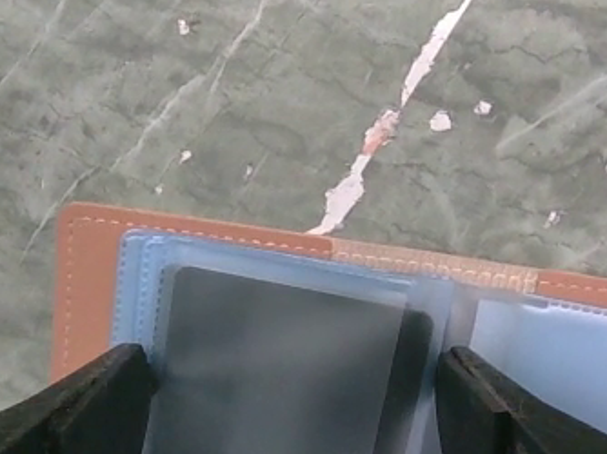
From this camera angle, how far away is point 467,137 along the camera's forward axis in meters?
0.144

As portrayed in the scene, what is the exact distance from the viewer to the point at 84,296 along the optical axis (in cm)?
15.8

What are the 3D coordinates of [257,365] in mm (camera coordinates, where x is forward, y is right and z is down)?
(152, -10, 30)

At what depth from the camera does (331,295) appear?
148 mm

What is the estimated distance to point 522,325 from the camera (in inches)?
5.88

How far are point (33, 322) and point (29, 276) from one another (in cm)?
1.1

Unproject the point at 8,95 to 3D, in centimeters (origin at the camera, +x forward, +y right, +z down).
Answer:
(15.0, -6.1, -2.7)

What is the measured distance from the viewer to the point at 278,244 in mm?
152

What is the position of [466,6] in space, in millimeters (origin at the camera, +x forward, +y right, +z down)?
(140, 31, -42)

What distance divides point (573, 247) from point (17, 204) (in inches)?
4.65

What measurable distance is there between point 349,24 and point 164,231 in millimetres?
57

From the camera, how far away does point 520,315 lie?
0.490ft

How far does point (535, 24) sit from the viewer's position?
0.139m

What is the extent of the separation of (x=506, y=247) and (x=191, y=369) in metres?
0.072

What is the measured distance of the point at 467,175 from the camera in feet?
0.479

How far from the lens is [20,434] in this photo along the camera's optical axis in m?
0.096

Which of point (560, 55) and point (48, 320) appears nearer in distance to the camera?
point (560, 55)

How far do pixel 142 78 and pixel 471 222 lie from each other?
0.073 m
